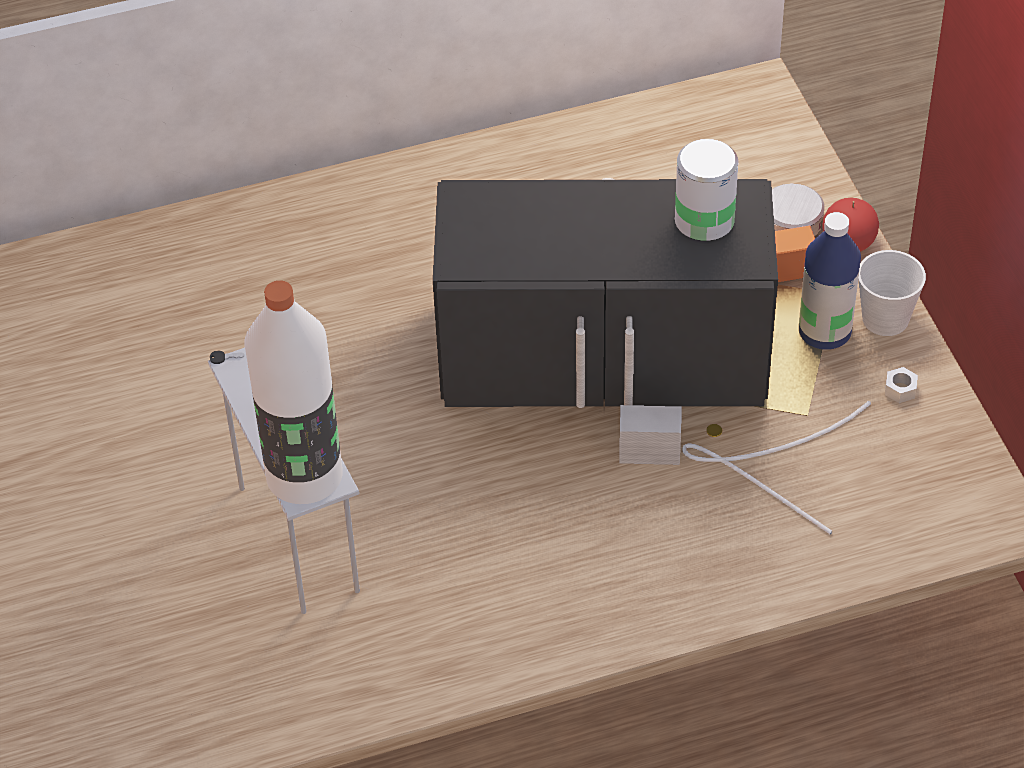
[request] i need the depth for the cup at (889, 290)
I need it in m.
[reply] approximately 3.27 metres
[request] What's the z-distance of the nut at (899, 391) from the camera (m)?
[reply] approximately 3.17 metres
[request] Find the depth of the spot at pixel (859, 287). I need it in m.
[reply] approximately 3.22 metres
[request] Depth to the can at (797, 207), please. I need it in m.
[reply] approximately 3.36 metres
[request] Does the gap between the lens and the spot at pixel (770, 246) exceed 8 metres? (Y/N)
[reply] N
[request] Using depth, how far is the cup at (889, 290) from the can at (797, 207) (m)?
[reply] approximately 0.18 metres
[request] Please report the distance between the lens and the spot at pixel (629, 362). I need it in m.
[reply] approximately 3.06 metres
